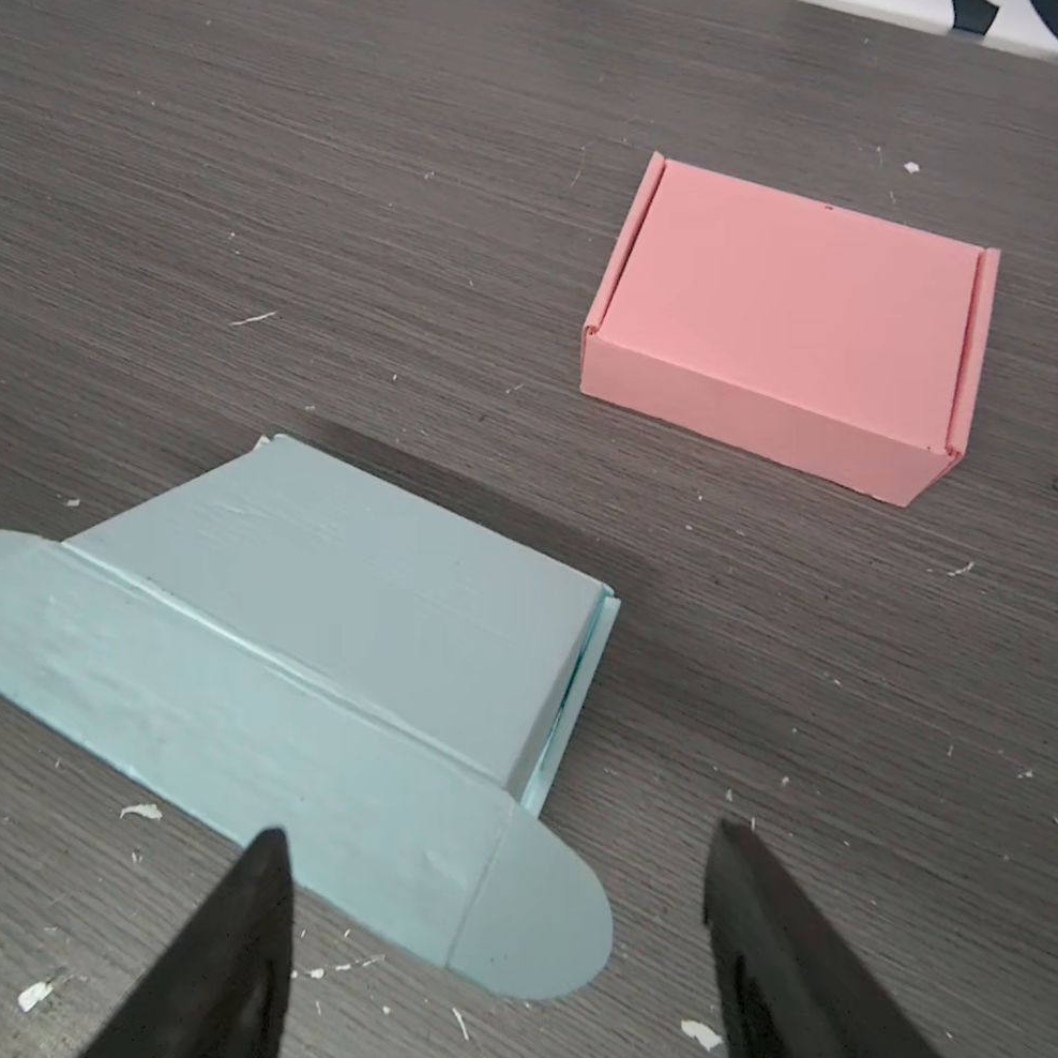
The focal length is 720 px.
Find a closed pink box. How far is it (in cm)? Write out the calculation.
Pixel: (780, 323)
Edge pixels: (603, 280), (978, 387)
Apparent span = √((978 - 603)² + (387 - 280)²) = 390 px
Actual span ≈ 15.3 cm
Distance = focal length × actual span / apparent span = 720 × 15.3 / 390 = 28.2 cm
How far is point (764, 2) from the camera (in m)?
0.465
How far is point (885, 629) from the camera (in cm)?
28.5
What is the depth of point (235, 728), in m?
0.172
